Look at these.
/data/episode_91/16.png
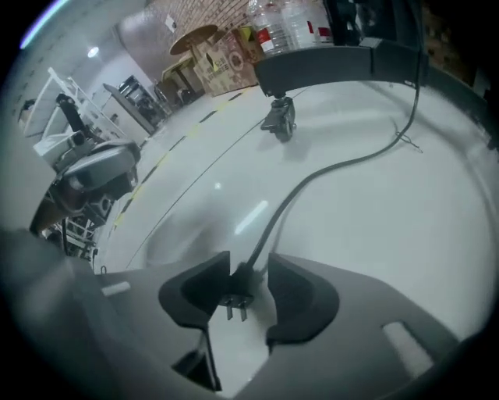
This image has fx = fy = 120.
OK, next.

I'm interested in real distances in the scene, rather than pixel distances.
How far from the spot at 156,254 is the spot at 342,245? distance from the spot at 342,245 to the spot at 156,254 is roughly 27.0 centimetres
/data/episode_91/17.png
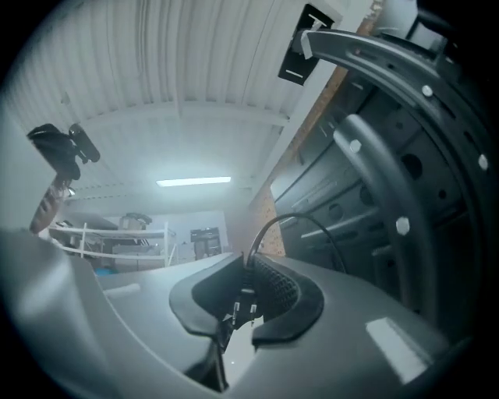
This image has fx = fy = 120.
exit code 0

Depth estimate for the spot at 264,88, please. The depth at the spot at 264,88 is 112.2 centimetres.
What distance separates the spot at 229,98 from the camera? The distance between the lens and the spot at 229,98 is 118.4 centimetres.
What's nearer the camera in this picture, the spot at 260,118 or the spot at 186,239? Comparing how far the spot at 260,118 and the spot at 186,239 are from the camera, the nearer is the spot at 260,118.
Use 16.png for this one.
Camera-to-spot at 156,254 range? The range from the camera to the spot at 156,254 is 16.7 centimetres.
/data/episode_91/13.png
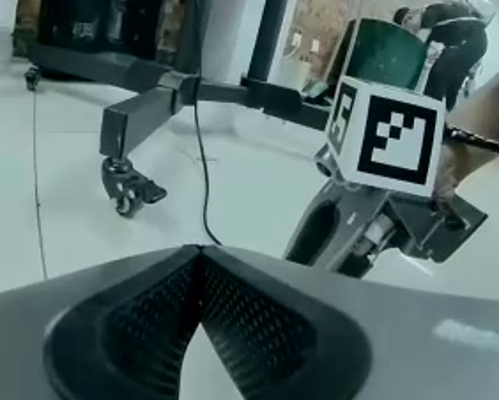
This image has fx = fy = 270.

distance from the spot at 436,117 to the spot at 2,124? distance from the spot at 436,117 to the spot at 2,124 is roughly 55.8 centimetres
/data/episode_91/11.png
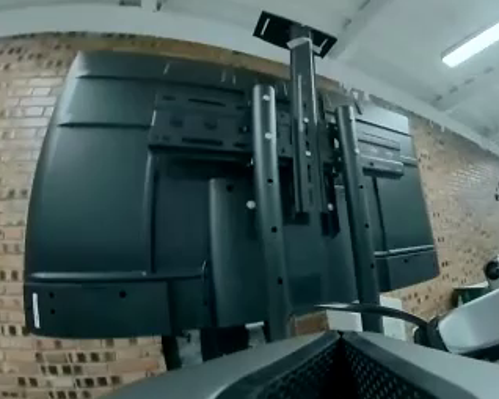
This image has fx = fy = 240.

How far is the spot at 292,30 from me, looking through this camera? The camera sees the spot at 292,30 at a depth of 64.0 centimetres.
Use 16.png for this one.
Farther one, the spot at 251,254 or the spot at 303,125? Given the spot at 251,254 and the spot at 303,125, the farther one from the lens is the spot at 303,125.
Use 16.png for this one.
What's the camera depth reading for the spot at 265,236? Measured from the camera, the spot at 265,236 is 11.8 centimetres away.
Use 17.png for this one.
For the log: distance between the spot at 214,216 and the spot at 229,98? The distance separating the spot at 214,216 and the spot at 229,98 is roughly 297.3 centimetres.
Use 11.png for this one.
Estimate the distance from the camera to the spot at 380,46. The spot at 380,46 is at a depth of 169.8 centimetres.
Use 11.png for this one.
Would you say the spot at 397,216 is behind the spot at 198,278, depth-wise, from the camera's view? Yes.
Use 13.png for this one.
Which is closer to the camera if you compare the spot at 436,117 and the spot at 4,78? From the camera's viewpoint, the closer of the spot at 436,117 and the spot at 4,78 is the spot at 436,117.
